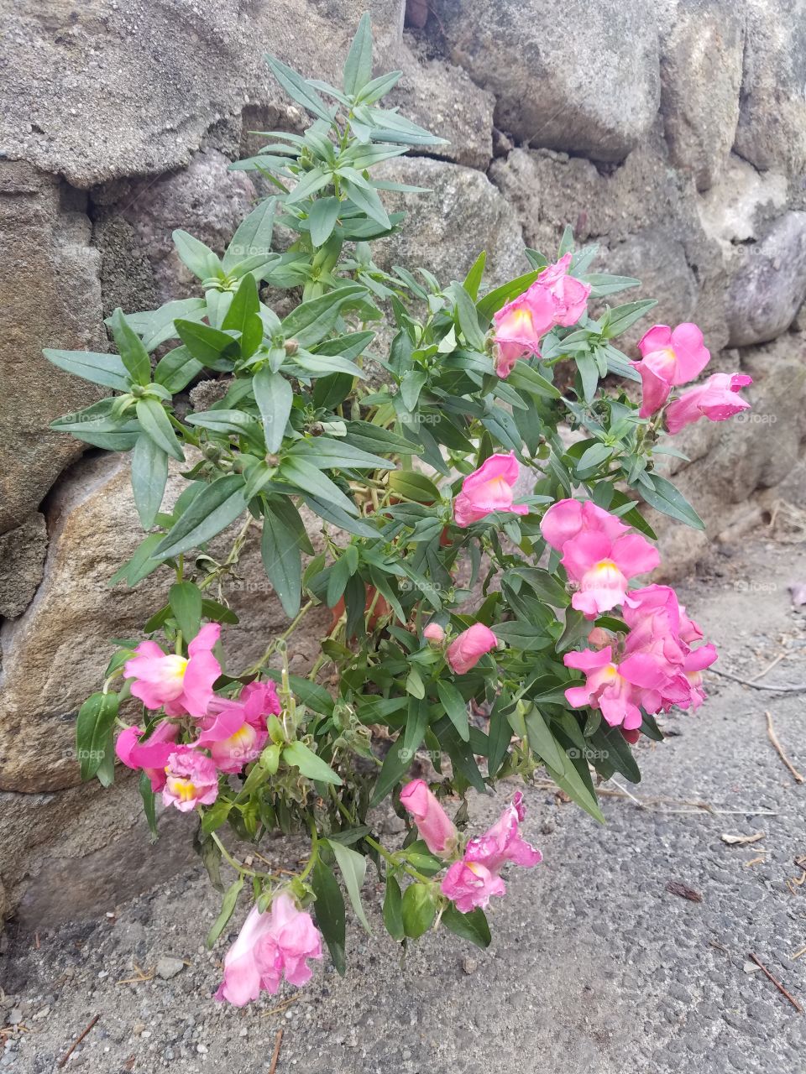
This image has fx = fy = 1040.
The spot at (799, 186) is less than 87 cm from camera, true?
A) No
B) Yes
A

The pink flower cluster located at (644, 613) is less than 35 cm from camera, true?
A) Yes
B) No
B

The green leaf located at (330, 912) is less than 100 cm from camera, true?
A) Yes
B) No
A

